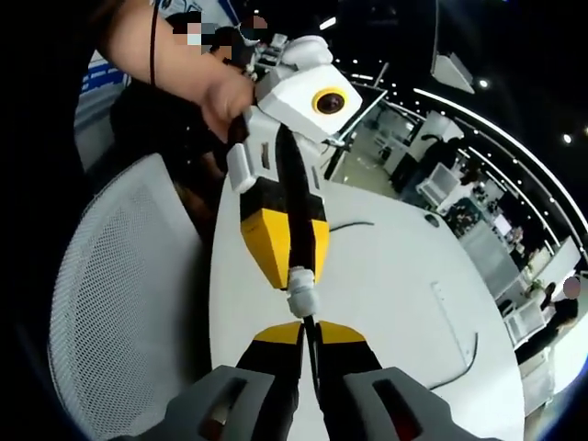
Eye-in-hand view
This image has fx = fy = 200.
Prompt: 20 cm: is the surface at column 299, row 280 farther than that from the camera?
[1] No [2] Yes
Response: 1

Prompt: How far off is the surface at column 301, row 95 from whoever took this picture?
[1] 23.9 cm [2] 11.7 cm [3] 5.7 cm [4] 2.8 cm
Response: 2

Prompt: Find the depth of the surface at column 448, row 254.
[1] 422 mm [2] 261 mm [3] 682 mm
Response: 3

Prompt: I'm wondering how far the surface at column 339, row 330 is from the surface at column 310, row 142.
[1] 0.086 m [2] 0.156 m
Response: 2

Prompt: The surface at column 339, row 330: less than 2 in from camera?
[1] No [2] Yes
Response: 1

